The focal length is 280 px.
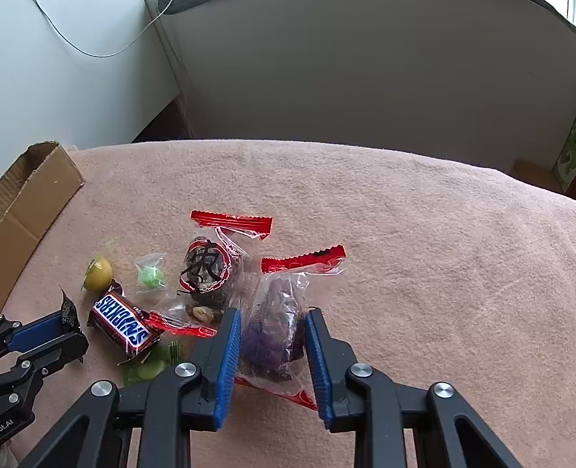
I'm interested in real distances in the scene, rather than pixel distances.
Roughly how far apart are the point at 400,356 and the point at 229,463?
0.11 meters

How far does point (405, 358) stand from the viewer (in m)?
0.13

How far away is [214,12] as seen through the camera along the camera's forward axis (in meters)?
0.48

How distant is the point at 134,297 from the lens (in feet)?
0.57

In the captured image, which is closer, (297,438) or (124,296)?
(297,438)

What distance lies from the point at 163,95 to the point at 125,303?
70.1 cm

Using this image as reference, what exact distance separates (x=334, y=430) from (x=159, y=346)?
0.13 metres

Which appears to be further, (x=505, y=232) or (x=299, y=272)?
(x=505, y=232)

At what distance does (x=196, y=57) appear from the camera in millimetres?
600

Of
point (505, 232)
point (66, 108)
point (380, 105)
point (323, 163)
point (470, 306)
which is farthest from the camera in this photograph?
point (380, 105)

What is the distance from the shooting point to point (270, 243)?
185 mm

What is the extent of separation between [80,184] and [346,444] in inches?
14.71

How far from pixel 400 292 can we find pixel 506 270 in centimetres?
8.5

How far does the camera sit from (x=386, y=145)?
2.210ft

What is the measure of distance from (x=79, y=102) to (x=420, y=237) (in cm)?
62.9

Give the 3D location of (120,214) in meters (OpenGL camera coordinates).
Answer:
(-0.156, 0.020, -0.226)

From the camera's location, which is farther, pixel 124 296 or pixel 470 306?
pixel 124 296

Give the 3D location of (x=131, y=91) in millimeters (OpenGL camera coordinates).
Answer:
(-374, 355, -537)

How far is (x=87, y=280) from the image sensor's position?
0.16 metres

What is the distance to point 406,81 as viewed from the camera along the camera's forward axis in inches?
20.41

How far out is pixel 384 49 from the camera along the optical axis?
0.47 meters

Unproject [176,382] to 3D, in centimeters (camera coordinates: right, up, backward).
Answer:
(-3.1, -4.2, -6.7)

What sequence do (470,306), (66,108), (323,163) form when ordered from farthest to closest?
(66,108), (323,163), (470,306)
